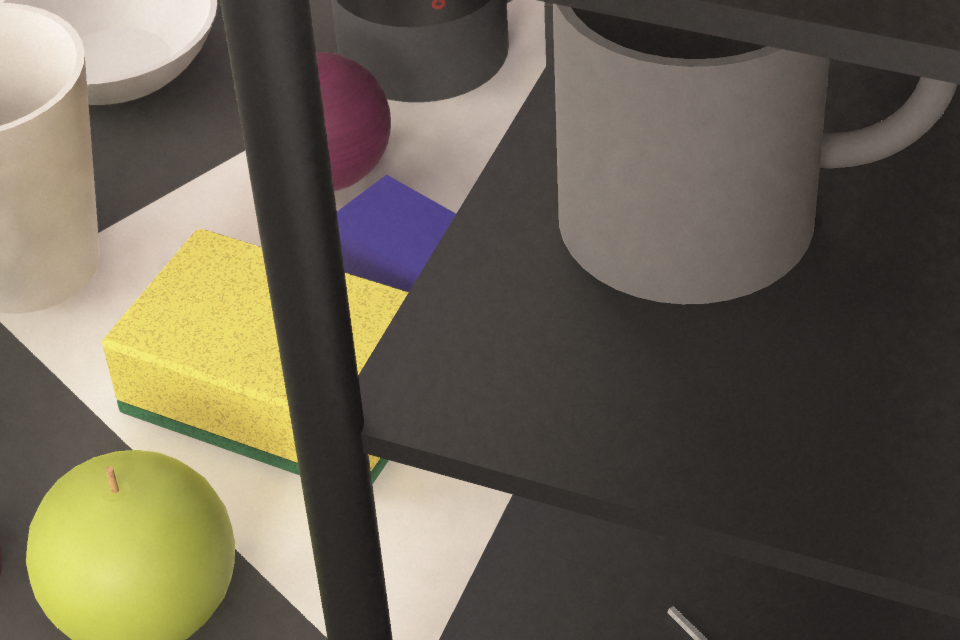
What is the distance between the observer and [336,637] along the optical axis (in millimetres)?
572

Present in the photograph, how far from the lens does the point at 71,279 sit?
78.9 centimetres

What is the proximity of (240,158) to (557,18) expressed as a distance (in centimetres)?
36.0

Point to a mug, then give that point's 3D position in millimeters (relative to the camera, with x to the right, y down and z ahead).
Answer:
[699, 154], at (55, -42, 508)

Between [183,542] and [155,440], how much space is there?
0.11 m

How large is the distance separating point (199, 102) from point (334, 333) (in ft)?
1.36

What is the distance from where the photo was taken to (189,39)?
2.932ft

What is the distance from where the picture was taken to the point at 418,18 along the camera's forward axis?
84.0 cm

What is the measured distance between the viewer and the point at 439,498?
28.05 inches

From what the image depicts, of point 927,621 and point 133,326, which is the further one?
point 133,326

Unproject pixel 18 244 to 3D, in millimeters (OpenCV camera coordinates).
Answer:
(-173, -28, 760)

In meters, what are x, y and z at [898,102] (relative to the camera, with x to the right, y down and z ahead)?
(0.125, -0.065, 0.602)

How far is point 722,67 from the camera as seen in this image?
0.49m

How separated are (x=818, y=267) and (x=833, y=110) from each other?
0.07 meters

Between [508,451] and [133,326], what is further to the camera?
[133,326]

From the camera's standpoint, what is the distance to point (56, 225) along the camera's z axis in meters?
0.76

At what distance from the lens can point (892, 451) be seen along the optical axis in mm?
505
